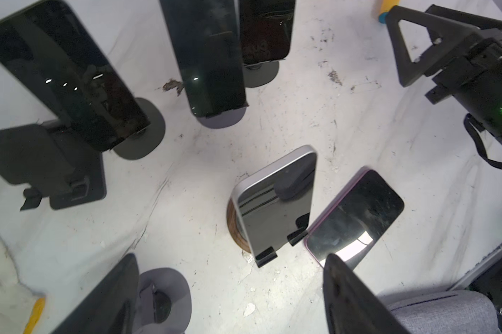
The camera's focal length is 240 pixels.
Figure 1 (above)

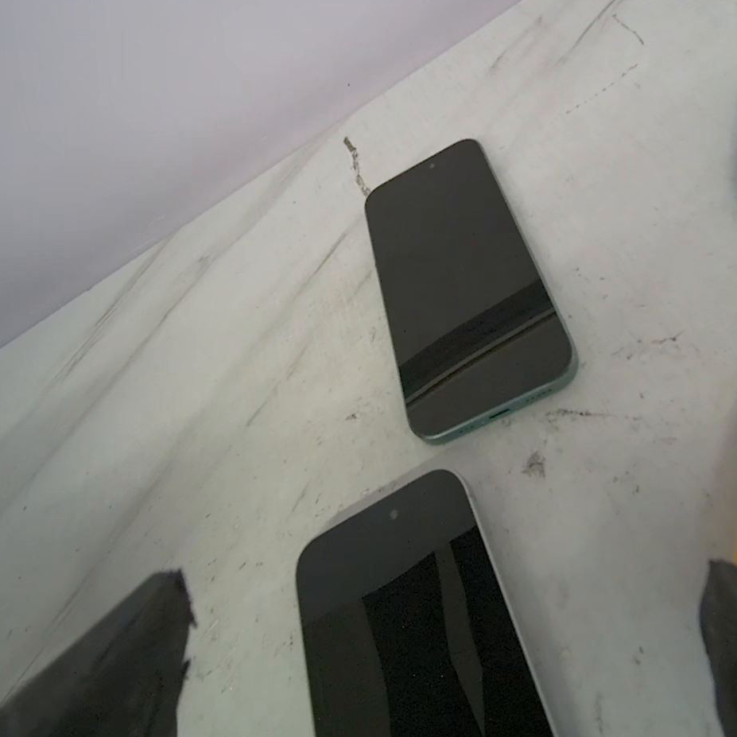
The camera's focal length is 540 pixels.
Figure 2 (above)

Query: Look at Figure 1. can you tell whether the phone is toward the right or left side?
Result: right
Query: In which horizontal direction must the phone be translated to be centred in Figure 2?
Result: left
